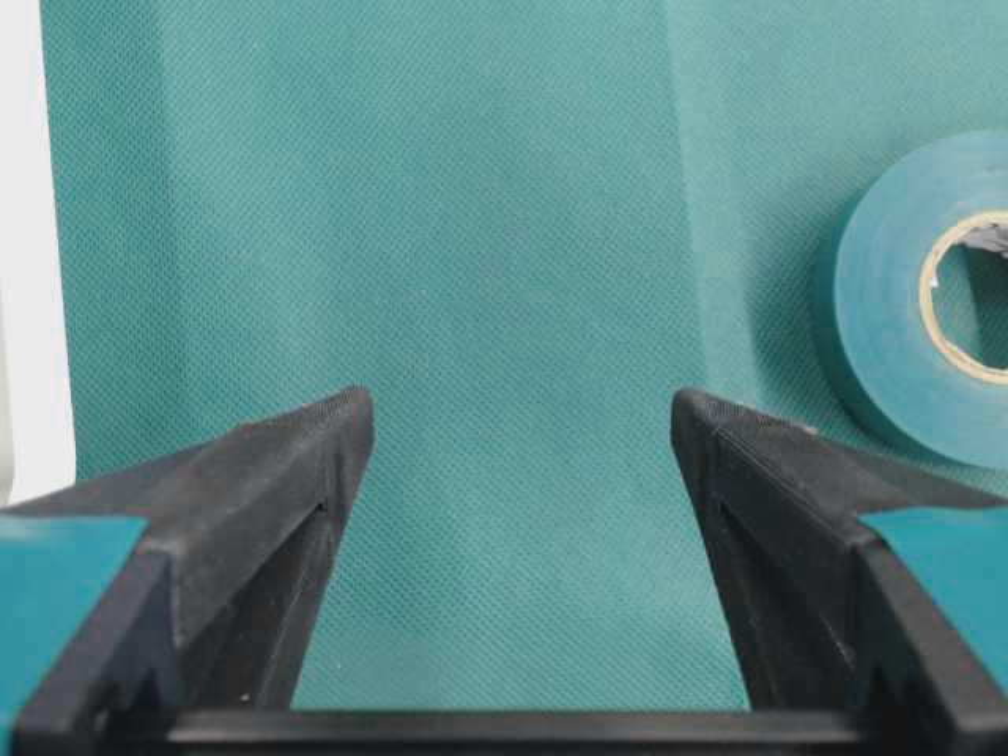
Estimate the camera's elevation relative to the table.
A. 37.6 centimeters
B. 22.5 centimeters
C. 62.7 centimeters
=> B.
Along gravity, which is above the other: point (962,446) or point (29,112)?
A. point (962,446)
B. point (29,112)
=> B.
